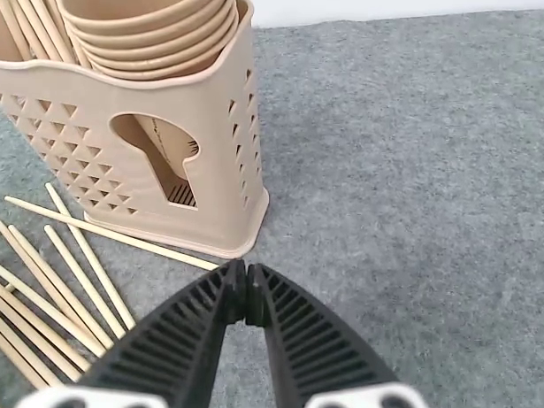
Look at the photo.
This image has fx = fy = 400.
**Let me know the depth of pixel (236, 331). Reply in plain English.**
Pixel (236, 331) lies at roughly 26.4 cm from the camera.

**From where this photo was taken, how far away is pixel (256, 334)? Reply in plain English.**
In this image, the depth of pixel (256, 334) is roughly 26.1 cm.

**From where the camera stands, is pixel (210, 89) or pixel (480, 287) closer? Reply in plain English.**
Weighing pixel (210, 89) against pixel (480, 287) for camera distance, the nearer is pixel (210, 89).

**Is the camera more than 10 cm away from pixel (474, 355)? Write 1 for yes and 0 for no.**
1

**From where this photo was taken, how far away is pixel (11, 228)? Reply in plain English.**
The photo places pixel (11, 228) at a depth of 32.0 cm.

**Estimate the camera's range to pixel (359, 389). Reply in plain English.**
Judging by eye, pixel (359, 389) is 7.7 cm from the camera.

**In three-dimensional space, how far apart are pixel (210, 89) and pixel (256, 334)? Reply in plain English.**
The real-world distance between pixel (210, 89) and pixel (256, 334) is approximately 16.0 cm.

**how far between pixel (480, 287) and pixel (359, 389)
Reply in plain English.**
Pixel (480, 287) and pixel (359, 389) are 23.3 cm apart.

